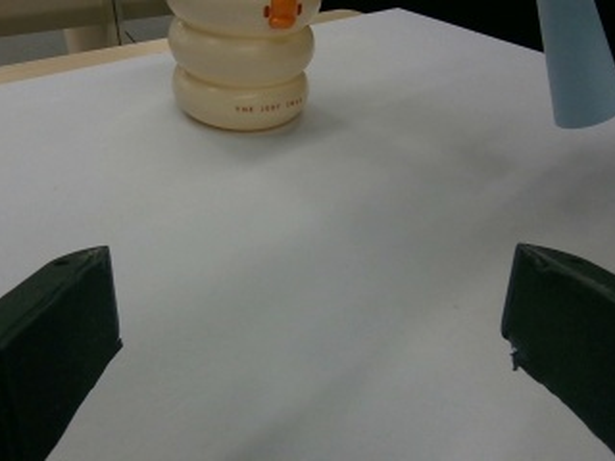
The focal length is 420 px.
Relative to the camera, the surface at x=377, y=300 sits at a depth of 7.9 inches.
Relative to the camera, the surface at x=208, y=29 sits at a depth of 10.1 inches.
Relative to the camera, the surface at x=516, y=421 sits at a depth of 6.5 inches.
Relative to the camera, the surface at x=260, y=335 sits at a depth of 7.0 inches.
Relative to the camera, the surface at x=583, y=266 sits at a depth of 3.1 inches.
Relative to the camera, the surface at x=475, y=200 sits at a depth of 10.8 inches.
